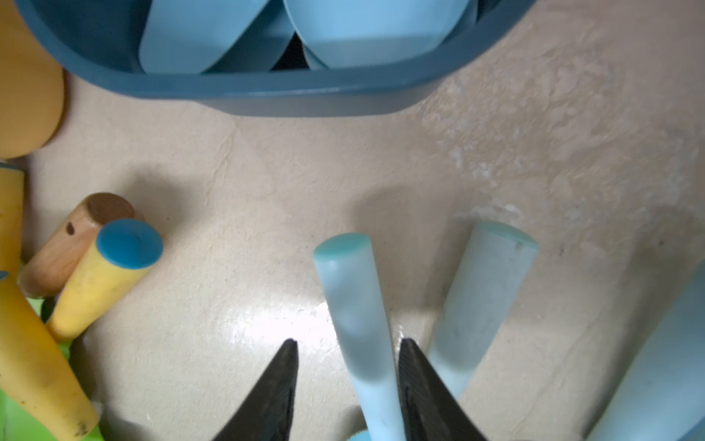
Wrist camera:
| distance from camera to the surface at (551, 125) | 0.118 metres |
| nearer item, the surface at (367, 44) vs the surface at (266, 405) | the surface at (266, 405) |
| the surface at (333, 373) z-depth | 0.144 metres |
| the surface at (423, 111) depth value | 0.125 metres |
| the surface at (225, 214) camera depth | 0.144 metres |
